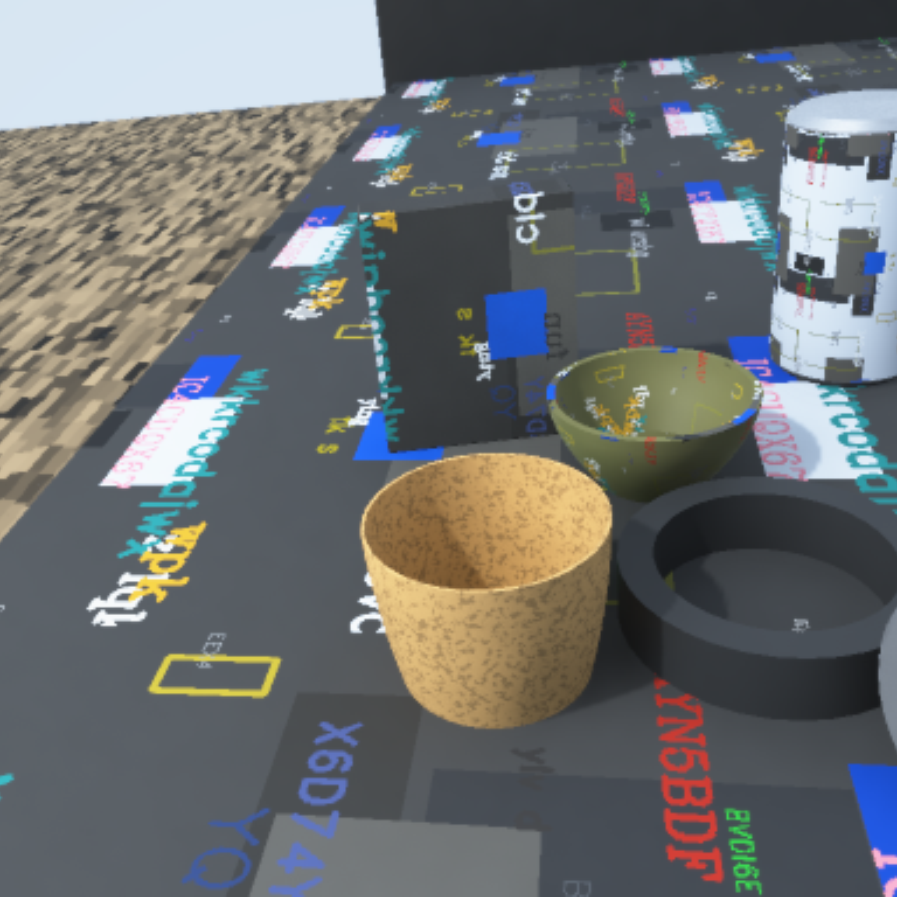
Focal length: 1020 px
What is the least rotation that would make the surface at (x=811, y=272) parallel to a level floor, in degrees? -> 90
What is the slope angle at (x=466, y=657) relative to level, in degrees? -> 84
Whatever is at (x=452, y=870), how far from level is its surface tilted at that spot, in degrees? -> 0
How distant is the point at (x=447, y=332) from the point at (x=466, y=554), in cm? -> 12
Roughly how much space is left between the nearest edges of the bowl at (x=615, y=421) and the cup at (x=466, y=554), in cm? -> 5
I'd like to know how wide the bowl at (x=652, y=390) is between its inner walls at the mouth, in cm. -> 8
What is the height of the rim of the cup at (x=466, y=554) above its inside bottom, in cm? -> 5
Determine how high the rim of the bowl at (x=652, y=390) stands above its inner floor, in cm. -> 3
